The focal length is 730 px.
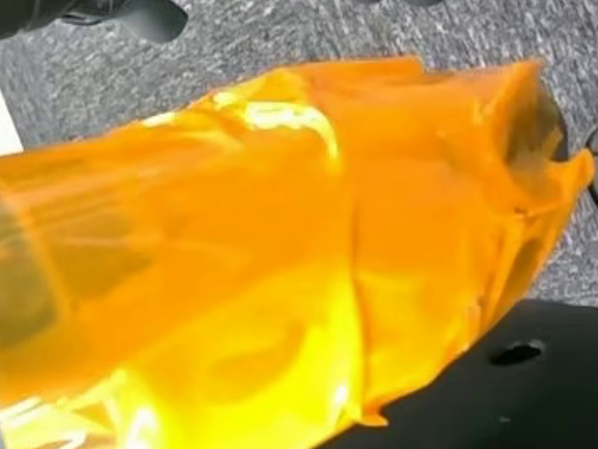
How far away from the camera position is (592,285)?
67.2 cm

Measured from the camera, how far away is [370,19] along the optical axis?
716mm

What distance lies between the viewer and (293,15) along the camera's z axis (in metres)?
0.764

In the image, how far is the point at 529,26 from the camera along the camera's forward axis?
63.1 cm
